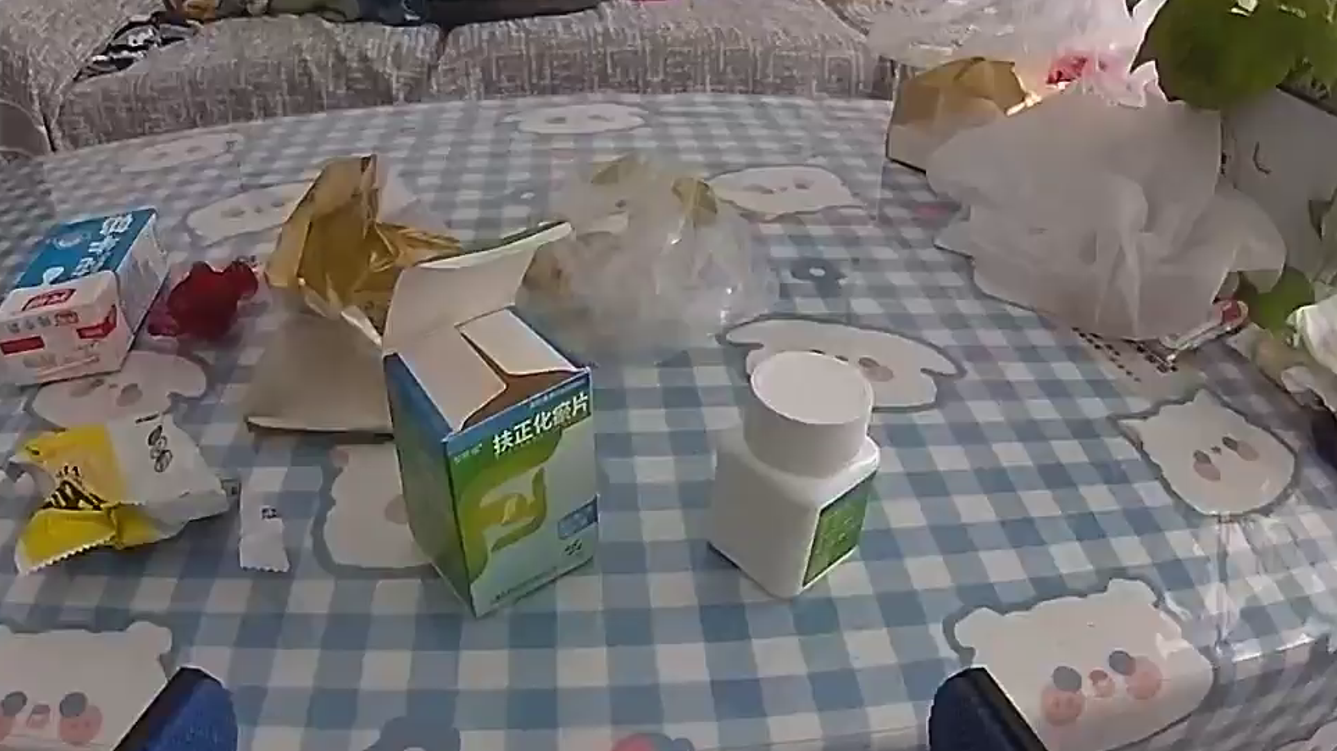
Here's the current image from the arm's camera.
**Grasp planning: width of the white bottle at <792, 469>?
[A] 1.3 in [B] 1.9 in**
[B]

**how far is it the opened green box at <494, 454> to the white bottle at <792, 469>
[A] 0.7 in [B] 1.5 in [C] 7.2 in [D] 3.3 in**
[D]

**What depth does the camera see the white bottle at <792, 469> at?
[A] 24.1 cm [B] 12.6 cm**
[A]

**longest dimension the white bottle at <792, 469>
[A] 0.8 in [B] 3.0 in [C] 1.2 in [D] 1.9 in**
[B]

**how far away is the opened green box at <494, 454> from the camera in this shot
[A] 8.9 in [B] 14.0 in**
[A]

